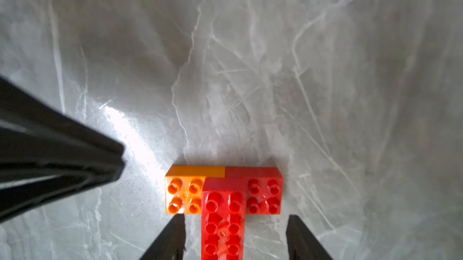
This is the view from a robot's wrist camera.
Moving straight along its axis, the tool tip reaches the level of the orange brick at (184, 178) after 5.3 centimeters.
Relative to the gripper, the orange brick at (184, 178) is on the left.
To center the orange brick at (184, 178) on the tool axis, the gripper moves 4.3 centimeters left and 2.1 centimeters down.
